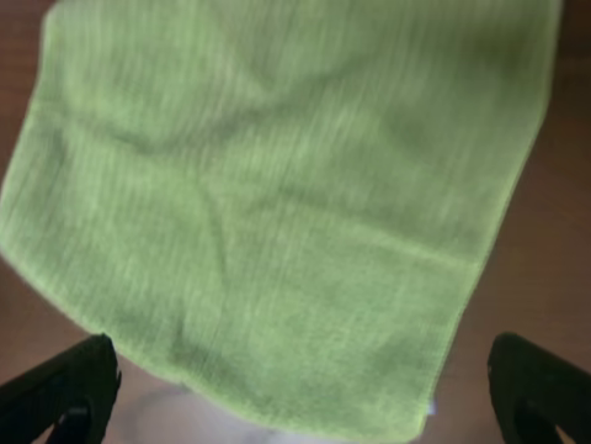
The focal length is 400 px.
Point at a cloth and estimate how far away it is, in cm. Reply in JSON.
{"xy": [273, 147], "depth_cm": 24.6}
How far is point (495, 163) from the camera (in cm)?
22.3
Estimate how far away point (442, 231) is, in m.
0.230
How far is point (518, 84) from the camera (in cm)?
21.7
